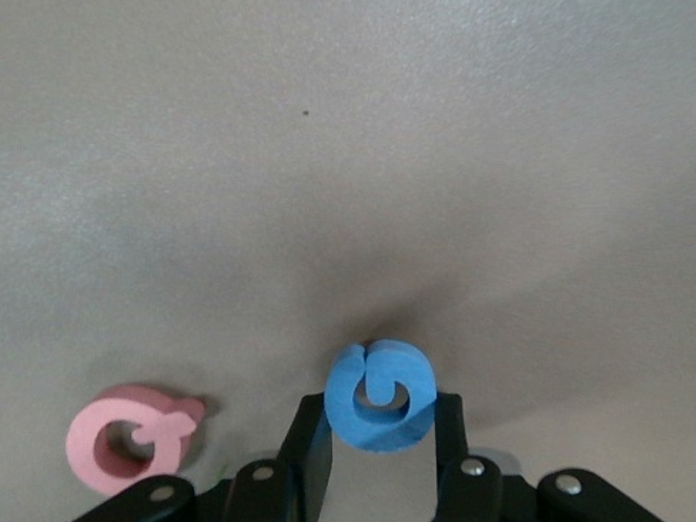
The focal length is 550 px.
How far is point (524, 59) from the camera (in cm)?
15.1
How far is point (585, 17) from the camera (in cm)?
14.9
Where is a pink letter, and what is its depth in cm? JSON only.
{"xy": [133, 438], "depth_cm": 15.8}
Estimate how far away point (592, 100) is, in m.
0.154
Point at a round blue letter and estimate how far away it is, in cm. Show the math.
Location: (378, 397)
Endpoints: (324, 396), (437, 396)
Span in pixels = 437 − 324 = 113 px
Actual span ≈ 3.0 cm
Depth = focal length × actual span / span in pixels = 550 × 3.0 / 113 = 14.6 cm
